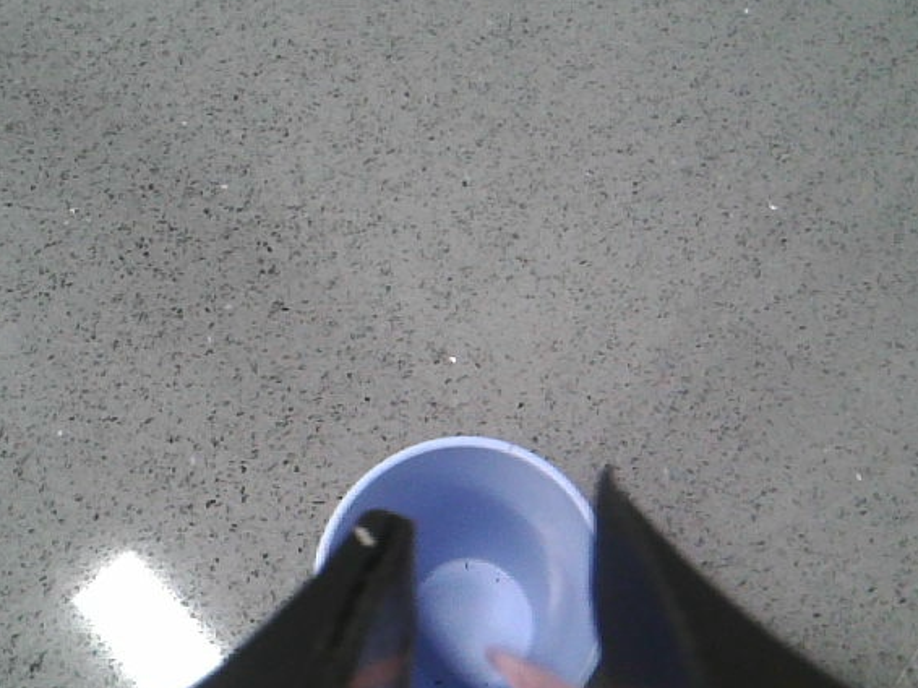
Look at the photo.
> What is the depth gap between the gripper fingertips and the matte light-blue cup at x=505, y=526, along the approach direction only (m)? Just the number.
0.137
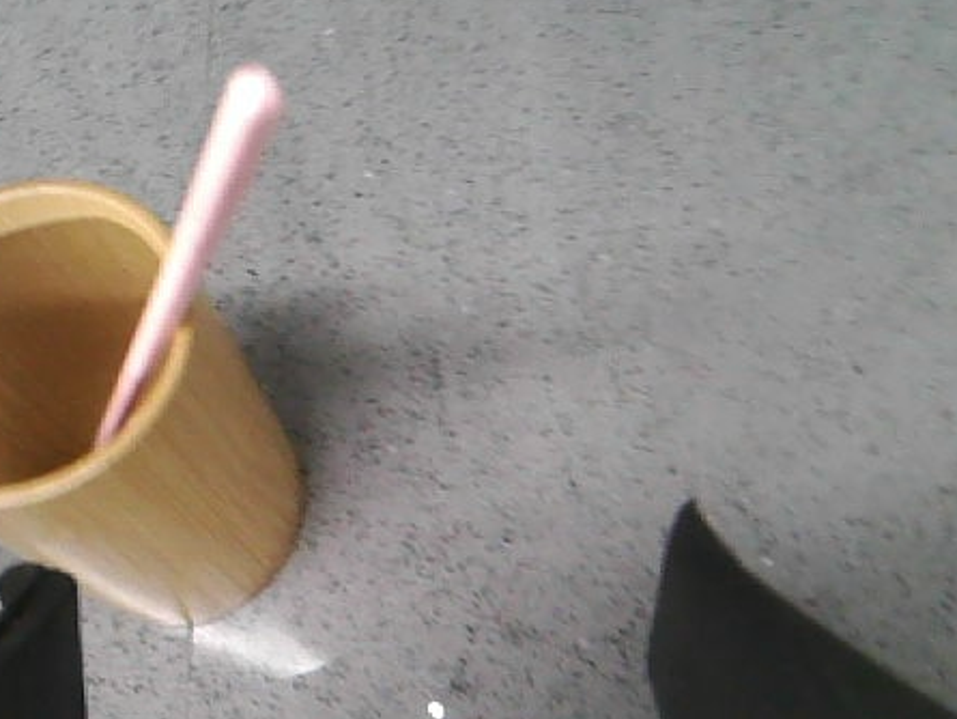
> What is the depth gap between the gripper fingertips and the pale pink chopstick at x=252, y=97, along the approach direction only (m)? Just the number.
0.067
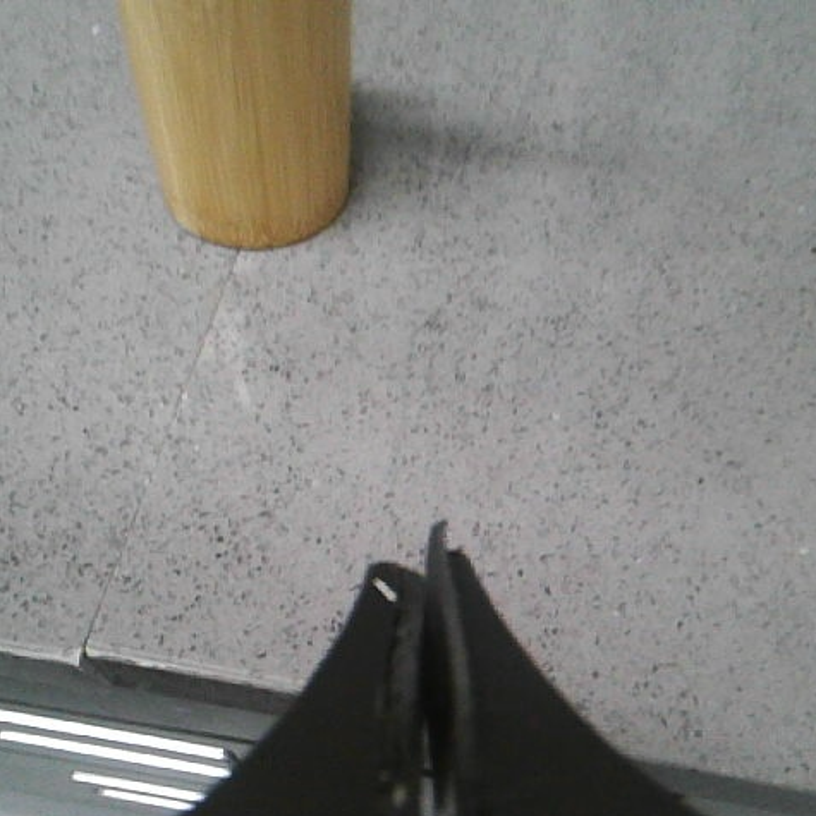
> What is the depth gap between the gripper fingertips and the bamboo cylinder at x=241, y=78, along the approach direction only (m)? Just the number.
0.198
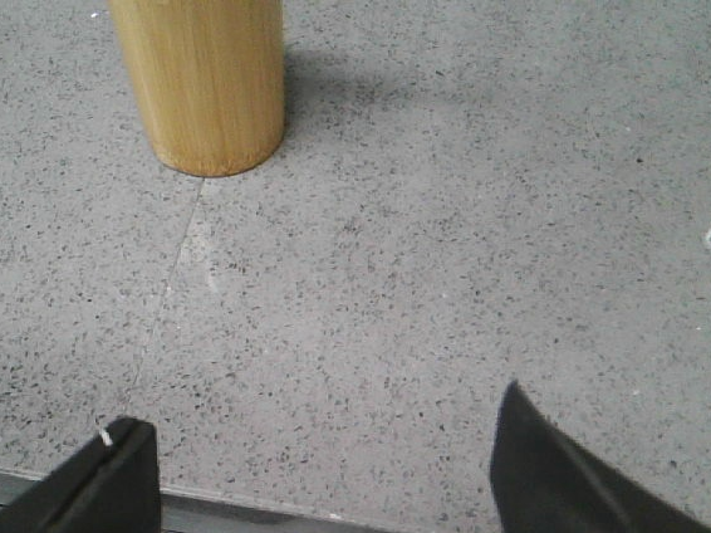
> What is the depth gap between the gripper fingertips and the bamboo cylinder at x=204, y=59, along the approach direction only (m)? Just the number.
0.197
